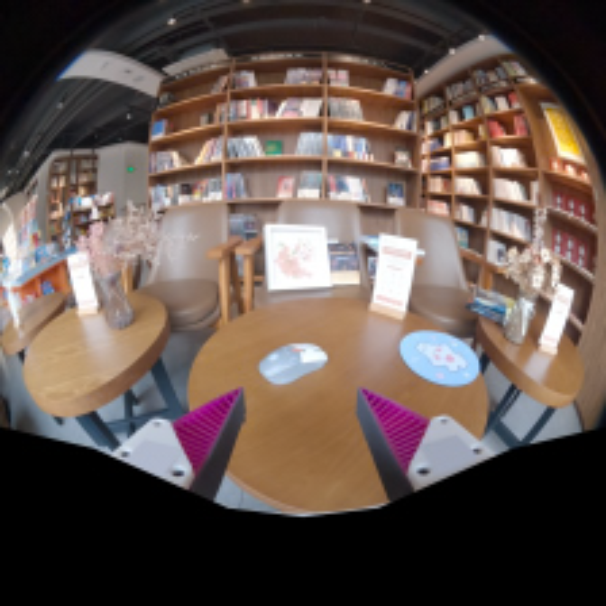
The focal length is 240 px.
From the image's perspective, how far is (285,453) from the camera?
26.2cm

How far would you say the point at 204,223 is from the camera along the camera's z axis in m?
1.153

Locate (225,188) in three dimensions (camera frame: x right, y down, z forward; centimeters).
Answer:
(-67.3, -99.4, 182.0)

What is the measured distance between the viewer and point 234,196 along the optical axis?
187.4 centimetres

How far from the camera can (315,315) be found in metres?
0.618

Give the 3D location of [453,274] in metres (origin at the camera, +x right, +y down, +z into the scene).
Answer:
(0.875, -0.160, 1.176)

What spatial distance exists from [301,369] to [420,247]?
108.3 centimetres

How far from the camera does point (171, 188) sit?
1.794 metres

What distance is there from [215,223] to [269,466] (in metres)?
1.185

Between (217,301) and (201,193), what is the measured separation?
4.812 feet

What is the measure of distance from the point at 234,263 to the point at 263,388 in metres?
1.077

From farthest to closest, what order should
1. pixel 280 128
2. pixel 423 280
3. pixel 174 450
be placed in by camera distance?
pixel 280 128 → pixel 423 280 → pixel 174 450

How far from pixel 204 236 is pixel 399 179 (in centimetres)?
189.4

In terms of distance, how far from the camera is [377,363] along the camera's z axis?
1.447 feet

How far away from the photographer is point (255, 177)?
78.86 inches

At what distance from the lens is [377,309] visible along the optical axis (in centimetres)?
64.5

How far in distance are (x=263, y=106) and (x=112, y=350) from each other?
207.7 centimetres

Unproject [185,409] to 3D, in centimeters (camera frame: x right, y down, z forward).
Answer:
(-52.4, 48.0, 87.9)

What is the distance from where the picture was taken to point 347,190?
6.031 ft

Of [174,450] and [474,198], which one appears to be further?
[474,198]

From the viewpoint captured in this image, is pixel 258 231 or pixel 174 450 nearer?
pixel 174 450

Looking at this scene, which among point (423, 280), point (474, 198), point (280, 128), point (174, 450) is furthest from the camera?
point (474, 198)
